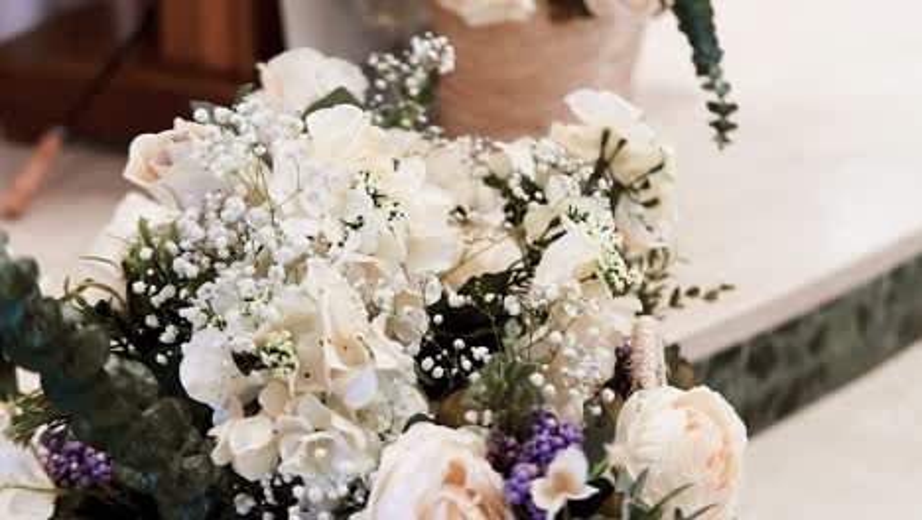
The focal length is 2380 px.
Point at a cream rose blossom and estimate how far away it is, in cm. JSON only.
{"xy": [308, 77], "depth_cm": 159.7}
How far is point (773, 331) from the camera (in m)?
2.031
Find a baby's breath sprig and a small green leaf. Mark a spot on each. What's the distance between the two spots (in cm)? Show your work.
Baby's breath sprig: at (408, 81), depth ≈ 159.4 cm
Small green leaf: at (333, 101), depth ≈ 154.7 cm
Gap in the image plane ≈ 5.0 cm
Depth gap = 159.4 − 154.7 = 4.7 cm
Total distance = √(gap in the image plane² + depth gap²) = √(5.0² + 4.7²) = 6.9 cm
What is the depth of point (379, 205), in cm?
137.8
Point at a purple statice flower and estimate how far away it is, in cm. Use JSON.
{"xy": [73, 463], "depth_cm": 136.3}
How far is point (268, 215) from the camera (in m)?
1.342
